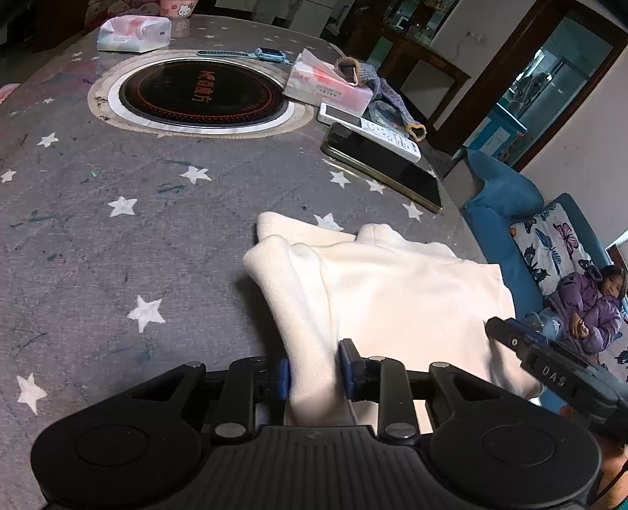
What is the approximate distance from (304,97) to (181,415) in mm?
399

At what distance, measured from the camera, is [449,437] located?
5.4cm

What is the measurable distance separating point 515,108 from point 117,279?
159.49 inches

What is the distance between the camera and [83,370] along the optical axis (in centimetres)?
11.5

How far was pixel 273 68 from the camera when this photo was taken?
0.404 meters

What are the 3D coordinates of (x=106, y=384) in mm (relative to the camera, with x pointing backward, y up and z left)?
(-118, -58, 111)

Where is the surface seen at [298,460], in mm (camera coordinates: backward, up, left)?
(-51, -38, 4)

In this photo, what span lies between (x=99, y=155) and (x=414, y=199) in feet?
1.087

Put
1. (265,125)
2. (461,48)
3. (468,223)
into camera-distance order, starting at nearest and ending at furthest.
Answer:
(265,125), (468,223), (461,48)

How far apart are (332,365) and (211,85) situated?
1.243ft

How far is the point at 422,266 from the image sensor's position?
0.752 feet

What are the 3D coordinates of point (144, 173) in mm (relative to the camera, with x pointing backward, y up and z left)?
(-196, 83, 138)

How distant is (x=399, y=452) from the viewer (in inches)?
2.06

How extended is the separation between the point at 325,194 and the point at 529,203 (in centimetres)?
145.2

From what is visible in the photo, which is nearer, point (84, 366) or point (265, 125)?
point (84, 366)

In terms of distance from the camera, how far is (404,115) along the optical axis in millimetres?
381

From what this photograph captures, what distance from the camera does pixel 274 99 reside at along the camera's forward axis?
0.342 meters

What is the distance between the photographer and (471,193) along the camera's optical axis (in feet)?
3.499

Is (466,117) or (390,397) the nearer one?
(390,397)

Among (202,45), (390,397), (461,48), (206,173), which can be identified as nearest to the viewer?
(390,397)

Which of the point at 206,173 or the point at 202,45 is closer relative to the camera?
the point at 206,173

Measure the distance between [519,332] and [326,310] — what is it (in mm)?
149

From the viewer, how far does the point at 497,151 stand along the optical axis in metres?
2.635
